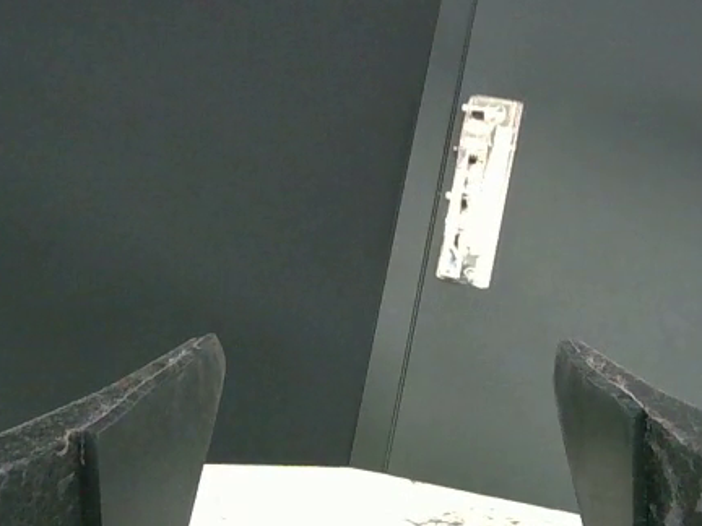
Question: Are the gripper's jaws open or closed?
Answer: The jaws are open, with a wide gap between them.

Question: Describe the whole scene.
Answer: Two dark, scuffed gripper jaws reach in from the lower corners over a dark grey surface divided by a slanted band and seam. A bright, narrow rectangular piece with small dark gaps along one side sits right of the seam. A very bright white area fills the bottom of the view between the jaws.

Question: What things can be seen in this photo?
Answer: Two gripper jaws, dark grey panels with a seam, a pale narrow strip-like piece, a bright white area

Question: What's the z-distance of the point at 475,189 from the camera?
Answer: 331 millimeters

